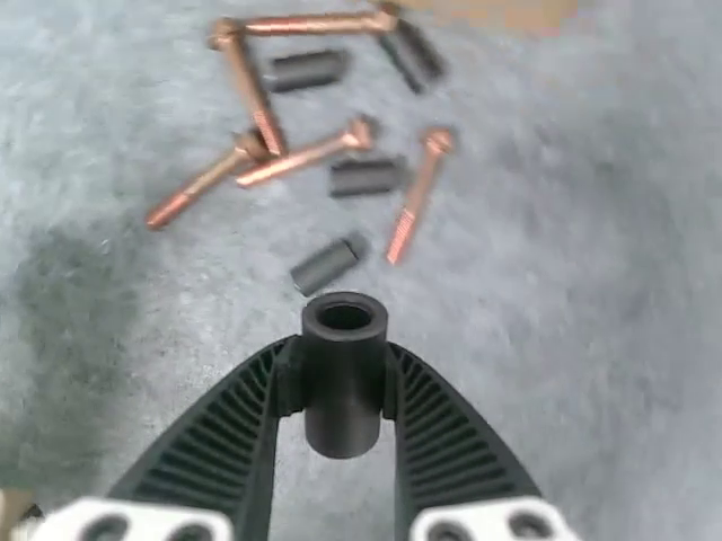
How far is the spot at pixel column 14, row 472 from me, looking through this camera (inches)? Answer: 11.2 inches
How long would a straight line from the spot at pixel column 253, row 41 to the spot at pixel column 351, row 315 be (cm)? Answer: 20.6 centimeters
